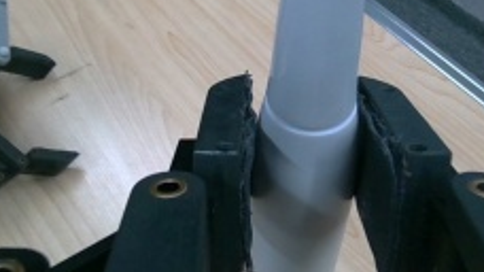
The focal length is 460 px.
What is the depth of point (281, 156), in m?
0.089
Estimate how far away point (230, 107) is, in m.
0.092
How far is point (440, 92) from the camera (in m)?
0.444
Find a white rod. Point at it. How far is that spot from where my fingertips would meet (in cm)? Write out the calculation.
Where the fingertips would meet: pixel (296, 111), depth ≈ 11.2 cm
White rod: pixel (321, 43), depth ≈ 7.9 cm
Ahead = object depth − fingertip depth = 7.9 − 11.2 = -3.3 cm
Right of the fingertips ≈ 0.2 cm
Down from the fingertips ≈ -1.4 cm
Total distance = √(ahead² + right² + down²) = √((-3.3)² + 0.2² + (-1.4)²) = 3.6 cm
